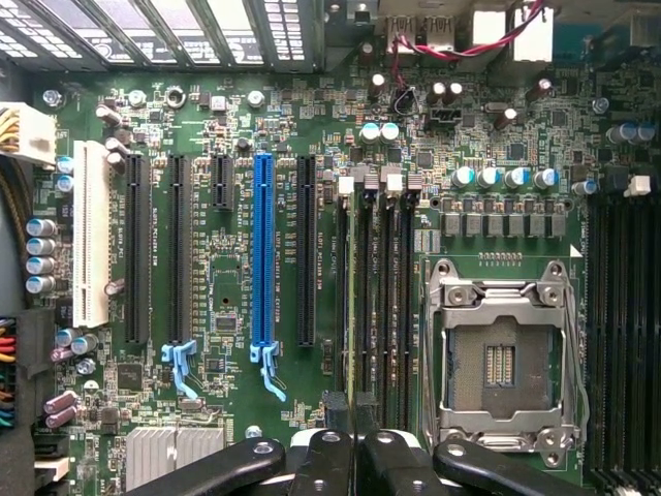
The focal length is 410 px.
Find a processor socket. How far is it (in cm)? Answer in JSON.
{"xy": [497, 350], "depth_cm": 19.8}
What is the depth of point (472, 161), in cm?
20.0
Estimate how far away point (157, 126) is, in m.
0.199
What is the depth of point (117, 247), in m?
0.199
